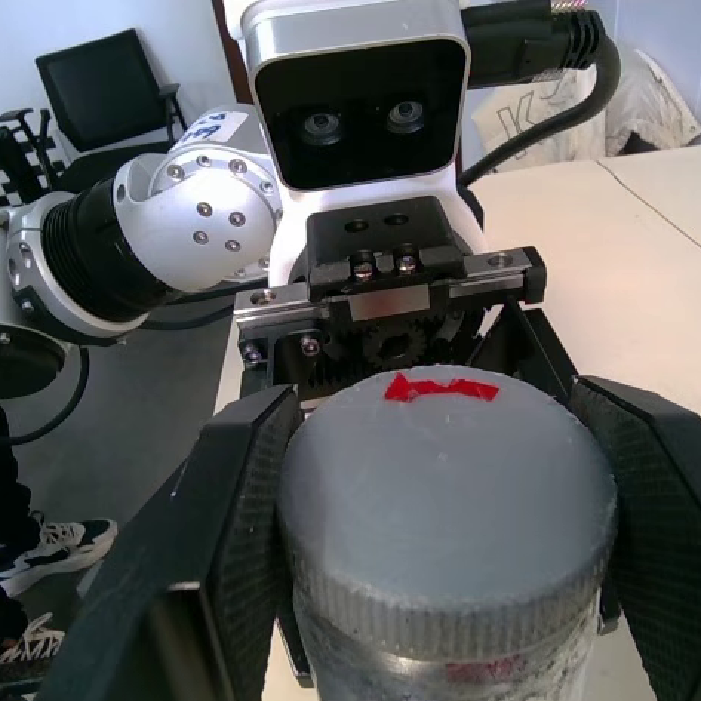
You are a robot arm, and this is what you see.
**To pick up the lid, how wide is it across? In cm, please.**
About 4.3 centimetres.

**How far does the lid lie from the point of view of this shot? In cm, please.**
7.6 centimetres from the camera.

